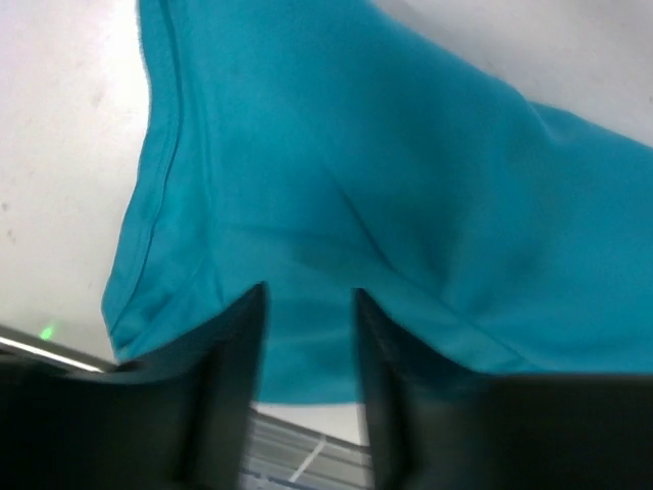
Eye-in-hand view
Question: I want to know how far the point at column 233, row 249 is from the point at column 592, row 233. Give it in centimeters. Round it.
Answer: 16

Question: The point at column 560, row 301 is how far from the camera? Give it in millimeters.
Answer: 185

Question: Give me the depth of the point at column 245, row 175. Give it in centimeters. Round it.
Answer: 17

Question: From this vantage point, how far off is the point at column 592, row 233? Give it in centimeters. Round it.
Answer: 17

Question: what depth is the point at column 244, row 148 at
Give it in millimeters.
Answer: 163

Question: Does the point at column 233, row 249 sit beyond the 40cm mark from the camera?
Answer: Nope

